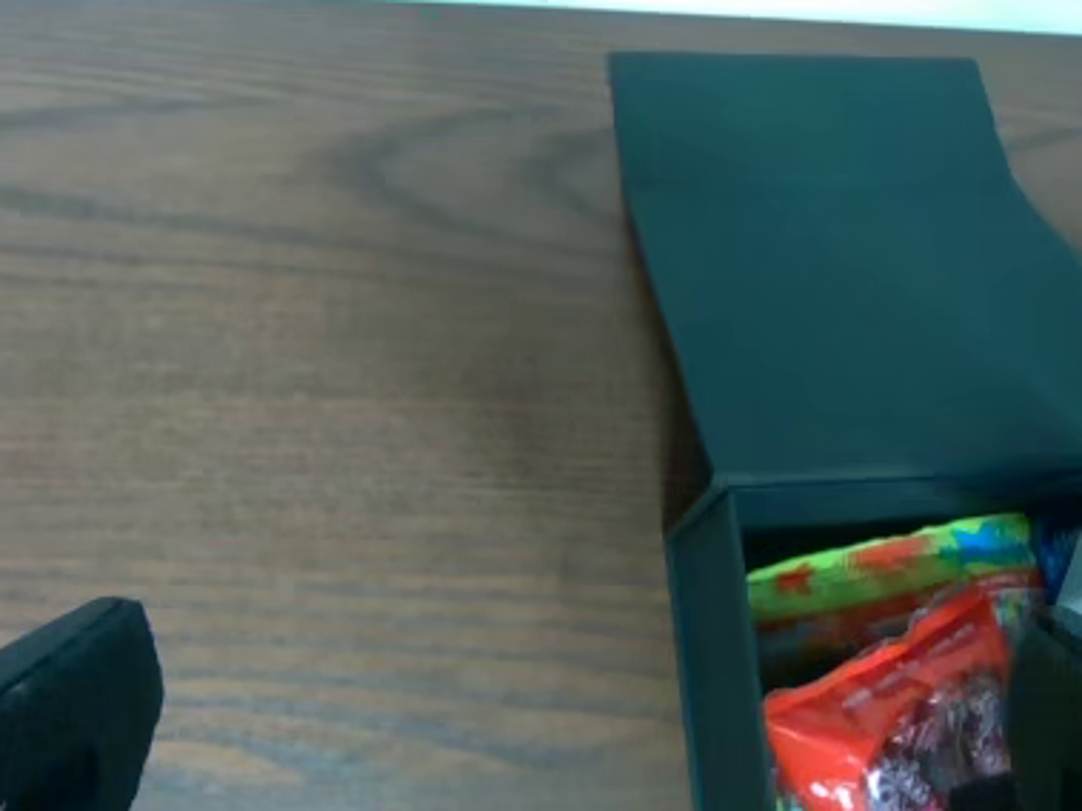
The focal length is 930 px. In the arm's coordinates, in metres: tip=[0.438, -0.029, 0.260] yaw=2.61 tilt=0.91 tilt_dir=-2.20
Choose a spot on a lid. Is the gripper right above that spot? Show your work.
Lid: pixel (906, 341)
Where the gripper would land: (470, 732)
Error right in the image ≈ 0.161 m
Error up in the image ≈ 0.143 m
Image right, in the arm's axes = (cos(yaw), sin(yaw)) = (cos(2.61), sin(2.61)) = (-0.862, 0.507)
Image up, in the arm's axes = (-sin(yaw), cos(yaw)) = (-0.507, -0.862)
Move = error right × image right + error up × image up = 0.161 × (-0.862, 0.507) + 0.143 × (-0.507, -0.862) = (-0.211, -0.042) m
New position = tip + move = (0.438, -0.029) + (-0.211, -0.042) = (0.227, -0.071) m
Length of the move = √((-0.211)² + (-0.042)²) = 0.215 m
Lined up (within 0.02 m)? 0.215 ≥ 0.02, so no
